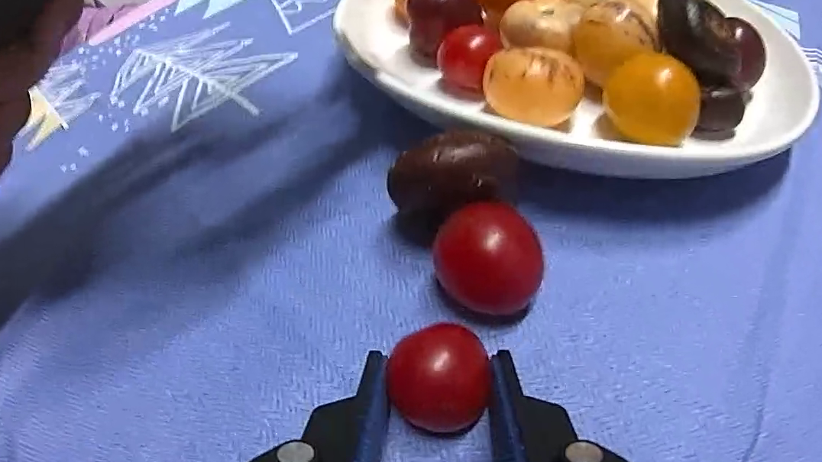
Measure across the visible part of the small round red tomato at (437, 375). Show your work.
Actual span ≈ 2.8 cm
Opposite edges: (435, 325), (441, 433)
Apparent span = √((441 − 435)² + (433 − 325)²) = 108 px
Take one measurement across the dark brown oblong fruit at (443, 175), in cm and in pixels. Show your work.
Actual span ≈ 4.1 cm
Opposite edges: (388, 191), (517, 154)
Apparent span = √((517 − 388)² + (191 − 154)²) = 134 px
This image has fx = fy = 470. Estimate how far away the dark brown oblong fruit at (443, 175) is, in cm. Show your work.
Distance from the camera = focal length × actual span ÷ apparent span = 470 × 4.1 ÷ 134 = 14.4 cm
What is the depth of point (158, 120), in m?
0.228
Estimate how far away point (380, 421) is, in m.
0.109
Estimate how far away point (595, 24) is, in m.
0.174
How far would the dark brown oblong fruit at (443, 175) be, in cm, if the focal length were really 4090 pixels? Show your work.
Distance from the camera = focal length × actual span ÷ apparent span = 4090 × 4.1 ÷ 134 = 125.1 cm
